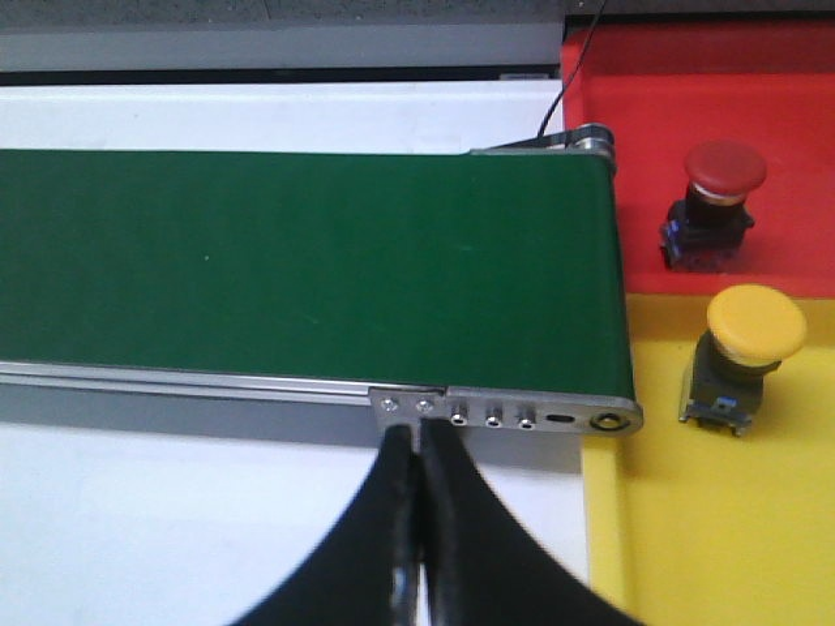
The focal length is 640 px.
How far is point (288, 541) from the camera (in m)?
0.311
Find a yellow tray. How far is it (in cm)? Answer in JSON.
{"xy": [711, 524], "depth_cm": 29.5}
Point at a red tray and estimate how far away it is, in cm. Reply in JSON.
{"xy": [673, 88], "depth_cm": 48.5}
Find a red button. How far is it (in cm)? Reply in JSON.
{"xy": [726, 168], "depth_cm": 32.3}
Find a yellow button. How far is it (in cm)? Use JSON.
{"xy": [758, 326], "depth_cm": 26.7}
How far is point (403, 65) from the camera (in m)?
0.530
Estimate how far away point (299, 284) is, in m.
0.315
